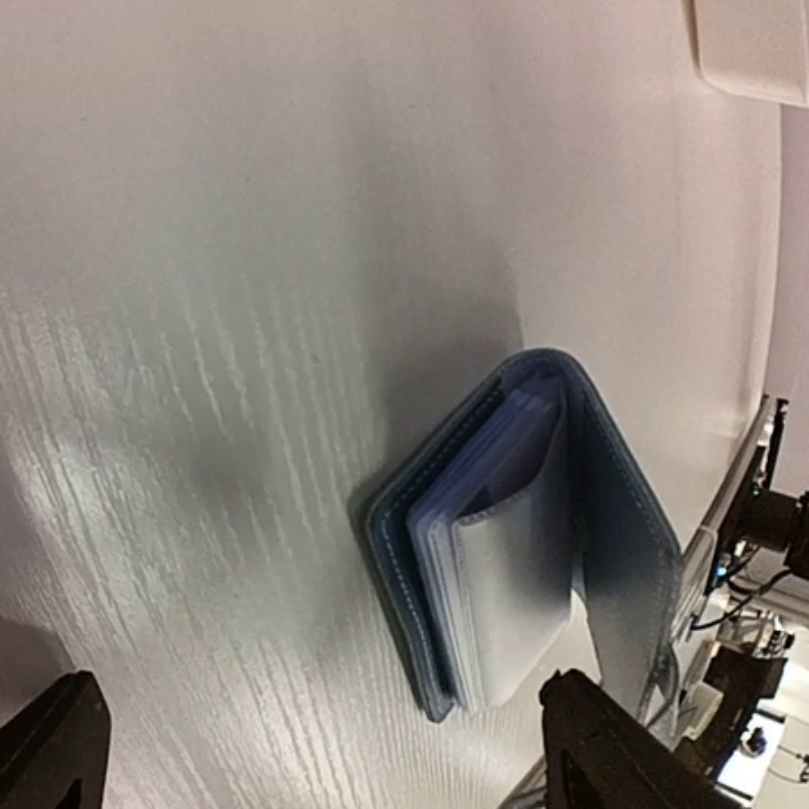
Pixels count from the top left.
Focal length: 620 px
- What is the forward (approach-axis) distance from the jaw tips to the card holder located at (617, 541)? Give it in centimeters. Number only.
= 5.0
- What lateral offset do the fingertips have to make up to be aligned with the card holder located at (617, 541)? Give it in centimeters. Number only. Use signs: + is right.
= +7.5
